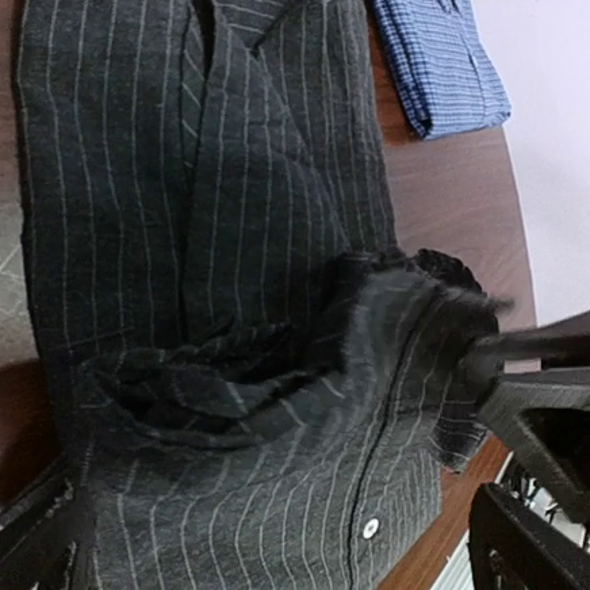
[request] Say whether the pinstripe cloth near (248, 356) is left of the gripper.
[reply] yes
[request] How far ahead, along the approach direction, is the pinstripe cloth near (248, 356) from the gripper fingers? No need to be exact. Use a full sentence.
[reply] Counting only the direction the gripper points, the pinstripe cloth near (248, 356) is ahead of the jaw tips by 0.09 meters.
